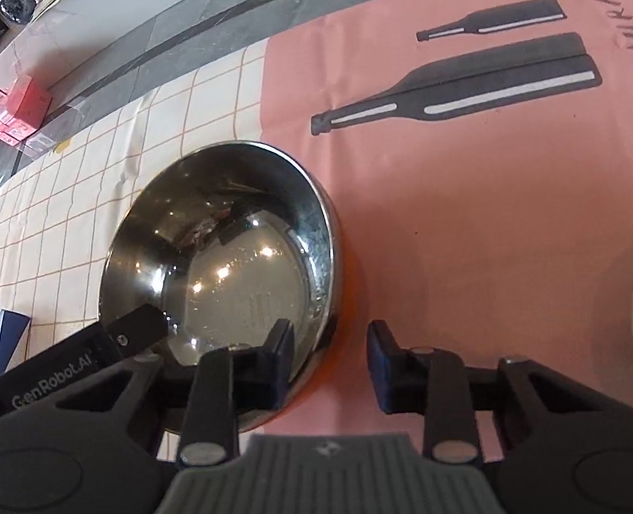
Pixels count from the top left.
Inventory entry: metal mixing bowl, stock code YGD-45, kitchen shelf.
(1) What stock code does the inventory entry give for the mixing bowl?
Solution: The stock code given for the mixing bowl is YGD-45.
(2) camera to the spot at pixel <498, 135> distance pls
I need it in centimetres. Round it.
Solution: 20 cm
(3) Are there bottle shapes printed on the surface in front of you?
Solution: Yes, there are.
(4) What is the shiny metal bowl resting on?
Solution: The patterned table covering.
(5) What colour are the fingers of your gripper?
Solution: Black.
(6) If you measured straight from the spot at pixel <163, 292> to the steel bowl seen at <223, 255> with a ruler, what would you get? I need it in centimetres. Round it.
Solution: 3 cm
